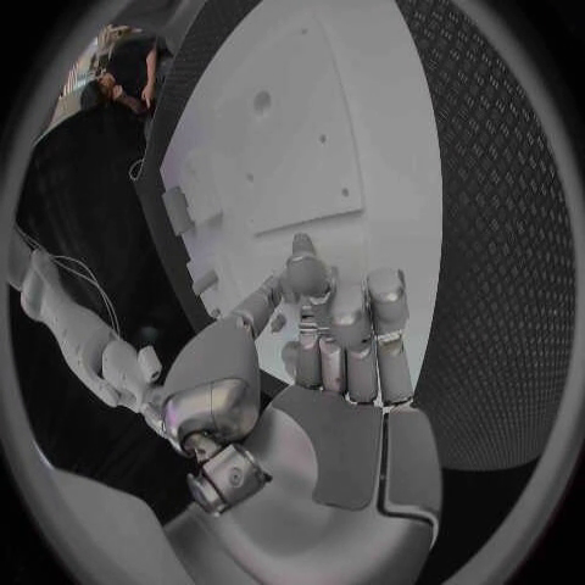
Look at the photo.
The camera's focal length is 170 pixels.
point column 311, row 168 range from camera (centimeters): 9.7
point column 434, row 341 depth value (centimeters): 11.0
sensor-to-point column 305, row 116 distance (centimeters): 8.3
